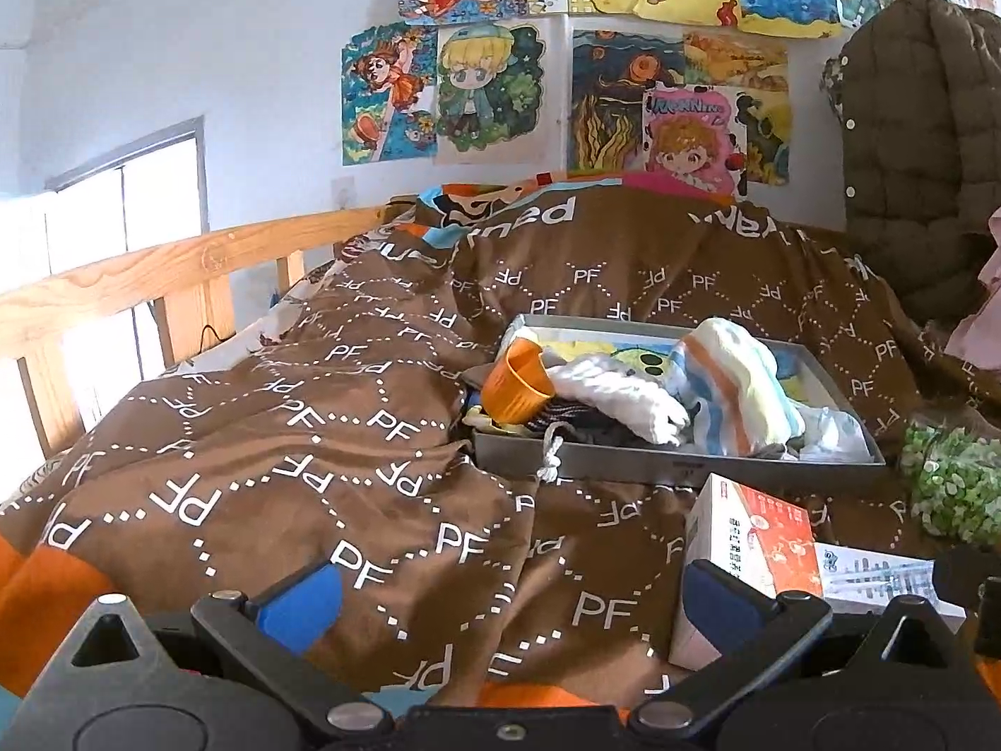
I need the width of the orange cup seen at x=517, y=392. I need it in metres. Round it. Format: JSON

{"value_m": 0.05}

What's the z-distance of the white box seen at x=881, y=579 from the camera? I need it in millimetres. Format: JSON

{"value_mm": 270}

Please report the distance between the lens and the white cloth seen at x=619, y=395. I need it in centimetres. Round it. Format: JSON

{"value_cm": 38}

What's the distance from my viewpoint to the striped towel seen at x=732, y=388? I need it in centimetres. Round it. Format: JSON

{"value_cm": 40}

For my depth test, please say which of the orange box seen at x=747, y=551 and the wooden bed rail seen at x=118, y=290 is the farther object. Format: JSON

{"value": "wooden bed rail"}

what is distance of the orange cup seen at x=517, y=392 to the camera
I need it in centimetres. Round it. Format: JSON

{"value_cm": 40}

